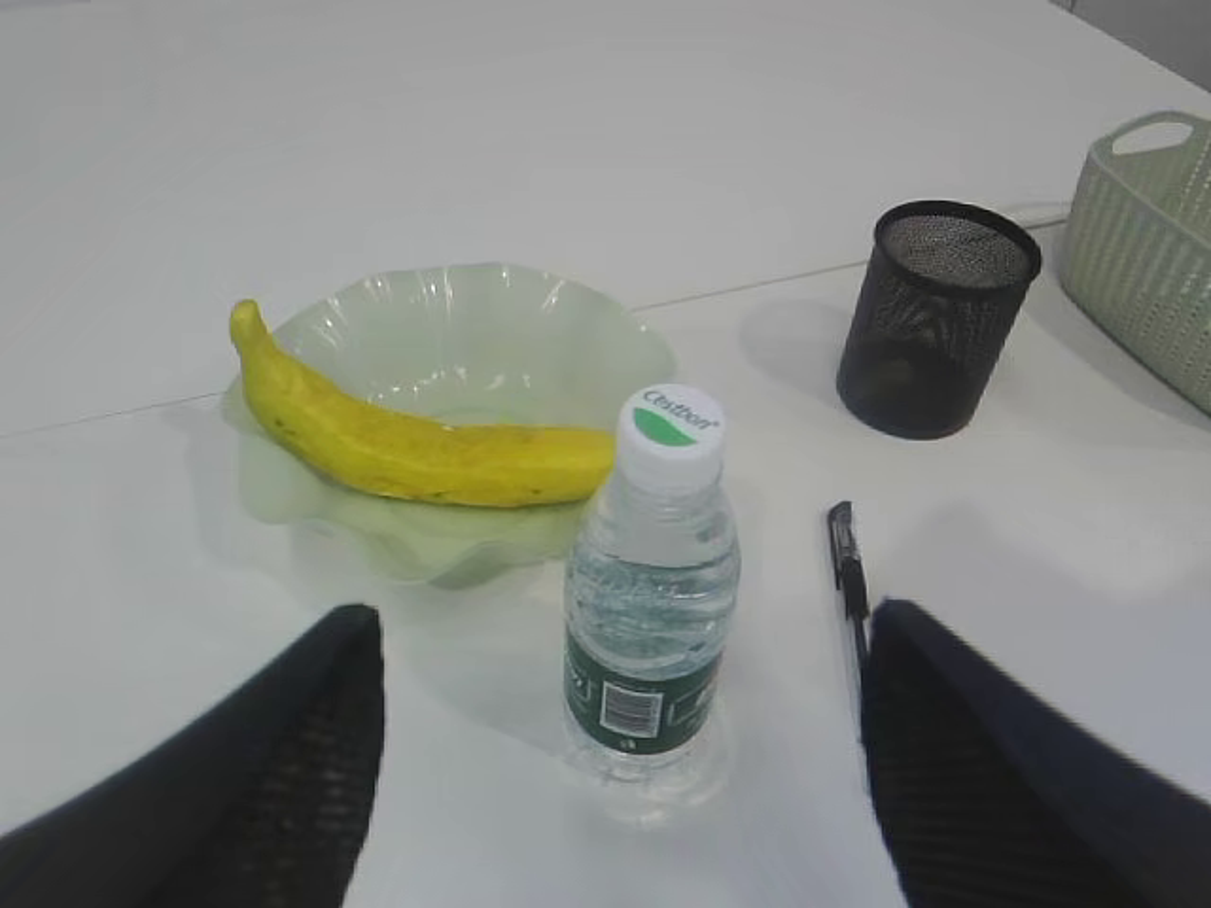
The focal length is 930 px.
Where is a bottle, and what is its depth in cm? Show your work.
Pixel: (653, 562)
Endpoints: (568, 567), (734, 605)
Size in pixels = √((734 - 568)² + (605 - 567)²) = 170 px
True size ≈ 5.7 cm
Depth = focal length × true size / size in pixels = 930 × 5.7 / 170 = 31.2 cm
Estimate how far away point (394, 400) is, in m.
0.517
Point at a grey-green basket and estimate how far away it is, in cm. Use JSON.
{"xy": [1138, 237], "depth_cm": 55.2}
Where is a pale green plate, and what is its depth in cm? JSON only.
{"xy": [460, 341], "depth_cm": 53.3}
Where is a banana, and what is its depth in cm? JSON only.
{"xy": [385, 453], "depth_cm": 45.2}
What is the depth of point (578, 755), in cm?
37.8
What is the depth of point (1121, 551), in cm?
47.3
